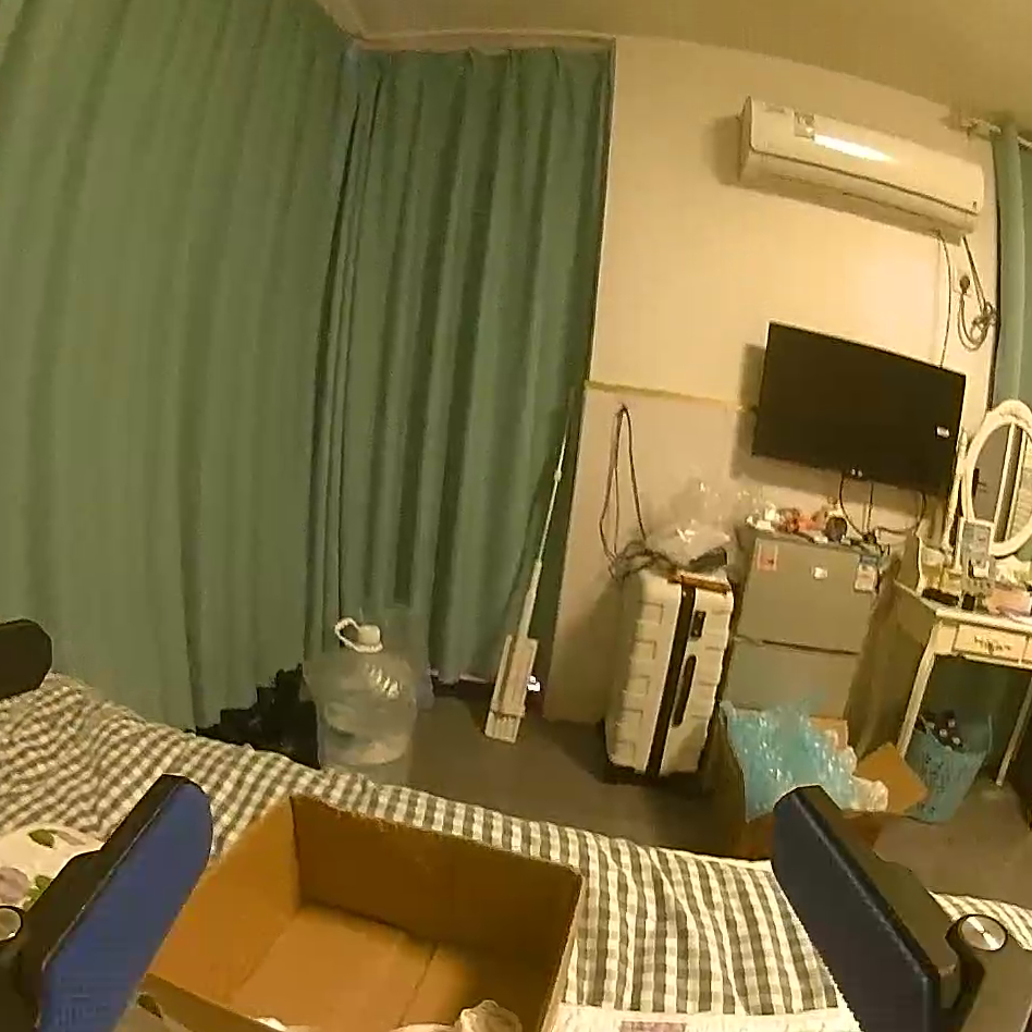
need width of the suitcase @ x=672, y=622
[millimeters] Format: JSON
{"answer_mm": 284}
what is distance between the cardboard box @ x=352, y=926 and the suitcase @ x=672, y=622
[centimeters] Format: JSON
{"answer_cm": 144.4}
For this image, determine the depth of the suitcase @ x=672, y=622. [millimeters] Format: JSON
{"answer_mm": 1767}
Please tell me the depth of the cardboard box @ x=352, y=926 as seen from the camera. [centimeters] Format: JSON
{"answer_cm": 46.1}
